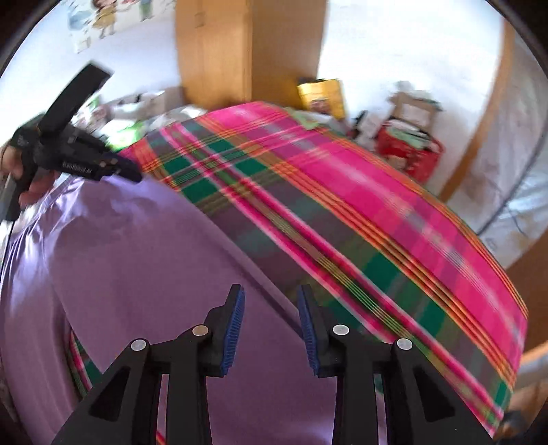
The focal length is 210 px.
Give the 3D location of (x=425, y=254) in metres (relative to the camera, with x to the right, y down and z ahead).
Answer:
(0.177, 0.022, 0.202)

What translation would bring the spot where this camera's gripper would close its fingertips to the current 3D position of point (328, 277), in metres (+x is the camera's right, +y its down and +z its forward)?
(0.048, 0.001, 0.054)

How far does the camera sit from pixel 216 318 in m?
0.08

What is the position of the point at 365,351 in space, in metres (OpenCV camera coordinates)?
(0.032, 0.041, 0.062)

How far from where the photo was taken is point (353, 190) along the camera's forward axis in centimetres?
25.6

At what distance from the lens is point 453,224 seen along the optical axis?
235 mm

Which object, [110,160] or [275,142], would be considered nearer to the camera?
[110,160]

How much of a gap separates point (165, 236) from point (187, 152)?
0.540ft

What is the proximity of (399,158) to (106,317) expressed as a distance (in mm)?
1003

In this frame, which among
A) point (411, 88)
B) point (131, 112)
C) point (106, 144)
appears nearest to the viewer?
point (106, 144)

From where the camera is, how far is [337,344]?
70 millimetres

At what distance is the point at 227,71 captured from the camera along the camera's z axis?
30.87 inches

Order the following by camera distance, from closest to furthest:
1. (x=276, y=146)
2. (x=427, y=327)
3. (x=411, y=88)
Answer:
(x=427, y=327)
(x=276, y=146)
(x=411, y=88)

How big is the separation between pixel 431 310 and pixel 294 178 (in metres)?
0.22

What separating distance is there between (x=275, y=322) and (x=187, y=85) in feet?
5.14

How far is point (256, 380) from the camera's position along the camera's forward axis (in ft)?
0.41

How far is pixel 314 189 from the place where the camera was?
0.25 m

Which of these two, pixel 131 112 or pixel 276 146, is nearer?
pixel 276 146

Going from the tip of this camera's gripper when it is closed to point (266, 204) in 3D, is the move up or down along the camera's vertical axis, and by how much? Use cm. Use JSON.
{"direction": "up", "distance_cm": 7.0}

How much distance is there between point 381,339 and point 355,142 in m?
0.32

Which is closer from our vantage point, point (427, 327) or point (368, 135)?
point (427, 327)

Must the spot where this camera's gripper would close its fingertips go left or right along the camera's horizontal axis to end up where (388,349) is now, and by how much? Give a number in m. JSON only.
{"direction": "right", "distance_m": 0.044}

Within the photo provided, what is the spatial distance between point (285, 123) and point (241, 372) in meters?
0.39

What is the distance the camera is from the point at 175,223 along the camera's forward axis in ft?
0.67

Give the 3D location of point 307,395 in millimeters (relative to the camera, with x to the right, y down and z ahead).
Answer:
(24, 115, 118)

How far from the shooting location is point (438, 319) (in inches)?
6.11

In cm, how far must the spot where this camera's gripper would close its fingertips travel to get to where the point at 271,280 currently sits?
4.9
